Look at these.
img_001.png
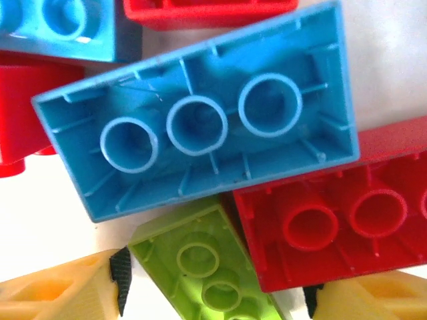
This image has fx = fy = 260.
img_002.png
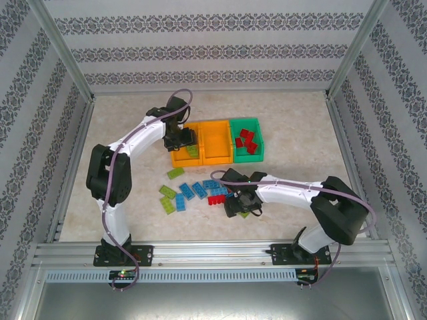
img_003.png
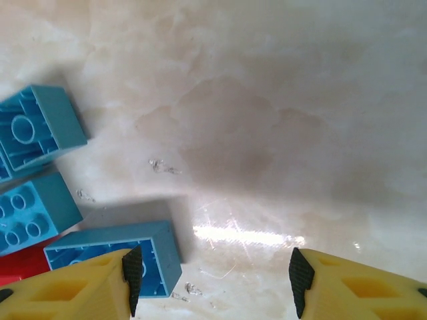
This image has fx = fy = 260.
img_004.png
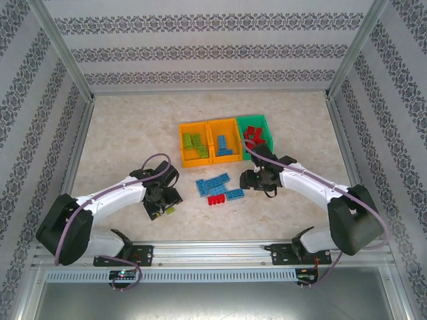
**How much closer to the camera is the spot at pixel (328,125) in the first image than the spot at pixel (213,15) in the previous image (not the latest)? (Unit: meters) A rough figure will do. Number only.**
0.05

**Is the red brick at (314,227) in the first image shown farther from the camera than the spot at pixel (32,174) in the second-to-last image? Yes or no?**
No

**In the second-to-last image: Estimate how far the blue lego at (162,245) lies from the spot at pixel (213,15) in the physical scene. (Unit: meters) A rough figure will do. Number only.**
0.11

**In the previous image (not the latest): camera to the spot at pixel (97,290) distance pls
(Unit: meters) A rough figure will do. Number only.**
0.06

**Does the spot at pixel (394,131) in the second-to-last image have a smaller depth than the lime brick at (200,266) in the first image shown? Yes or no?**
No

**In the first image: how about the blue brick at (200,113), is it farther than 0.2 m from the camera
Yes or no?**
No

